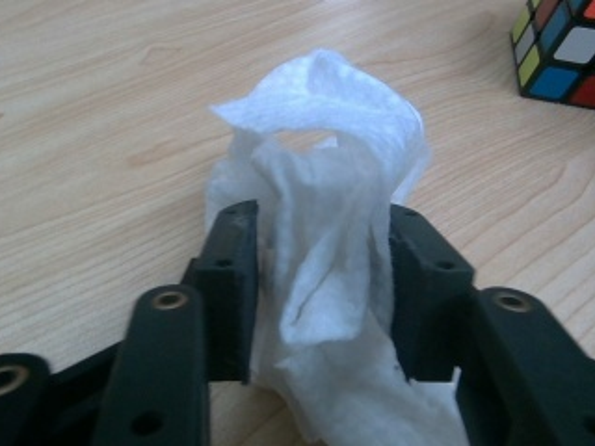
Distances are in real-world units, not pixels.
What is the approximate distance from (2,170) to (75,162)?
27 mm

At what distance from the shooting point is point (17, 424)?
4.7 centimetres

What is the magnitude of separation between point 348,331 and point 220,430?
0.167 feet

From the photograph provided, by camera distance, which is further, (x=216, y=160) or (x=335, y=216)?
(x=216, y=160)

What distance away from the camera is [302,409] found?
91 mm

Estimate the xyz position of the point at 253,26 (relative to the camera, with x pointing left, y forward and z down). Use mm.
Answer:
(23, 209, -102)

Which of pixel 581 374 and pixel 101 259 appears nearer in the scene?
pixel 581 374

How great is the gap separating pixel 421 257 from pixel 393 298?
0.046 feet

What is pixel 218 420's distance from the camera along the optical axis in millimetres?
109

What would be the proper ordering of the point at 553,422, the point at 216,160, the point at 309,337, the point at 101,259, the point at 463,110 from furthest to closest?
the point at 463,110, the point at 216,160, the point at 101,259, the point at 309,337, the point at 553,422

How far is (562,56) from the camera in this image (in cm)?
17.3

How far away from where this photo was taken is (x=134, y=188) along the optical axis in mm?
148

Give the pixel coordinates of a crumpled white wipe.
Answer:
(331,158)

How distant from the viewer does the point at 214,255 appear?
78 mm

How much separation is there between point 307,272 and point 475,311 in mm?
34

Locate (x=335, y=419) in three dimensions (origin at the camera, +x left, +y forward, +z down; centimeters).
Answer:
(-0.8, 9.1, 4.4)

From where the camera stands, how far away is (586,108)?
193mm

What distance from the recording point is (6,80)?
17.4cm
